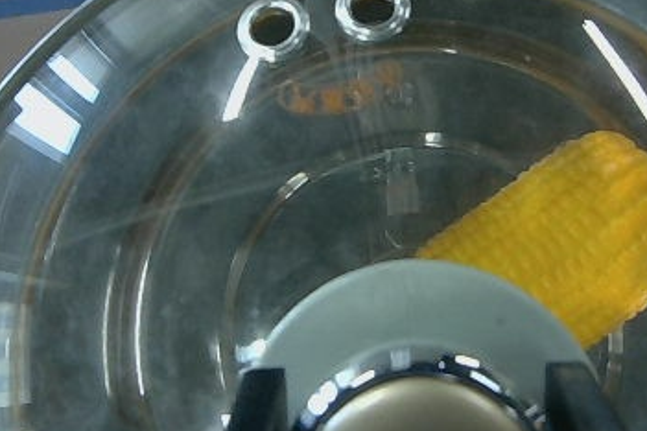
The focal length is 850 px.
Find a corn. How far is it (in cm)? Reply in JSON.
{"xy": [592, 231], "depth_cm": 23.1}
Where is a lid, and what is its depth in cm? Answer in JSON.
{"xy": [330, 70], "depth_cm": 23.7}
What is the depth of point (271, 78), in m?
0.234
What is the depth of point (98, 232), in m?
0.229
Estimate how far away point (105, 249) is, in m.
0.231
